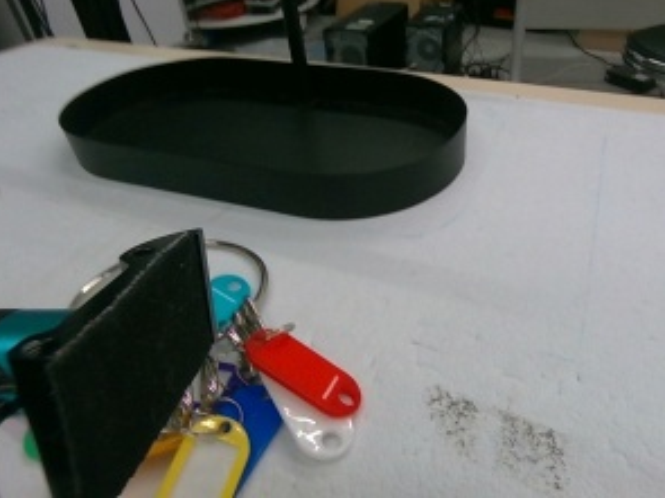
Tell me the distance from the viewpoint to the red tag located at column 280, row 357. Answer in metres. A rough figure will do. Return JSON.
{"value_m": 0.18}

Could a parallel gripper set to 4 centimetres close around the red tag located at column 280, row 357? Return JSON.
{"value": true}

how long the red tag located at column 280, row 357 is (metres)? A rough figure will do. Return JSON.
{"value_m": 0.05}

